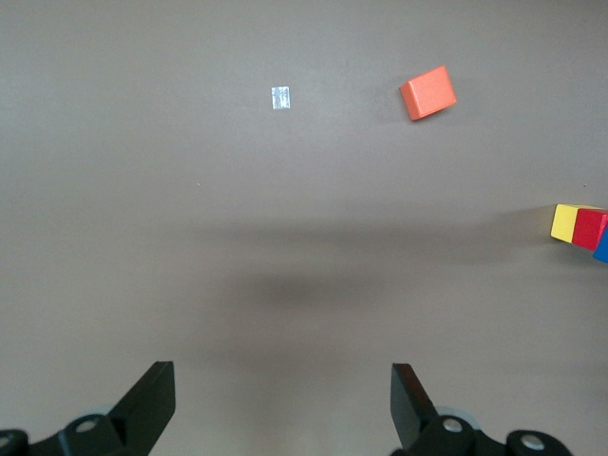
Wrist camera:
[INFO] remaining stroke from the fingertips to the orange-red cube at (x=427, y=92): 31.8 cm
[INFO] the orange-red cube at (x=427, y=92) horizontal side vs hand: right
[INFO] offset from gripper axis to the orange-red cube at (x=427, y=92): 16.1 cm to the right, 21.1 cm up
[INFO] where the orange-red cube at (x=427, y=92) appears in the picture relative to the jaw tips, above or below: above
